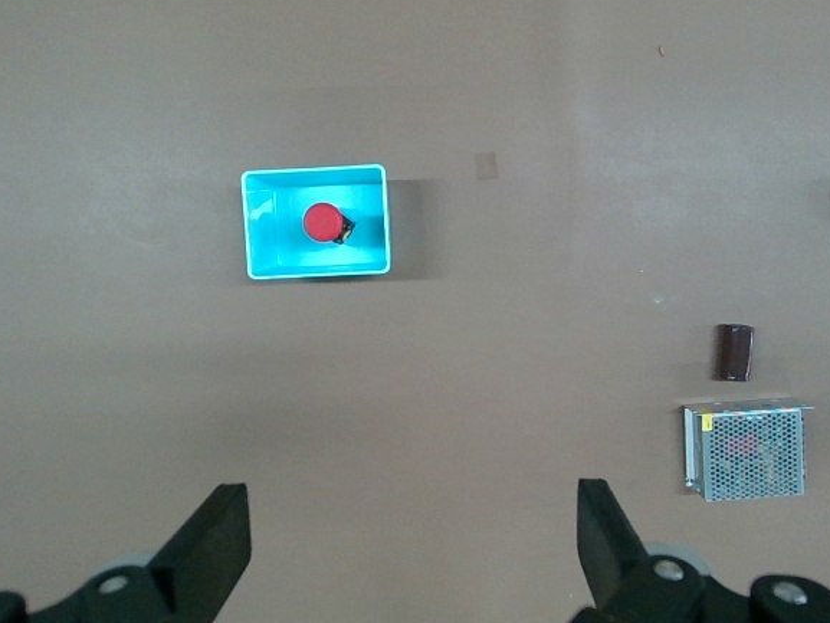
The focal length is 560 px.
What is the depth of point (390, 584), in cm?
65.4
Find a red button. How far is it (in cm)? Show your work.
Position in the image: (324, 220)
Edge pixels: (304, 222), (343, 222)
Apparent size = 343 - 304 = 39 px
Real size ≈ 3.8 cm
Depth = focal length · real size / apparent size = 560 · 3.8 / 39 = 54.6 cm
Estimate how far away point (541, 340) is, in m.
0.635
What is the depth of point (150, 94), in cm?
61.6
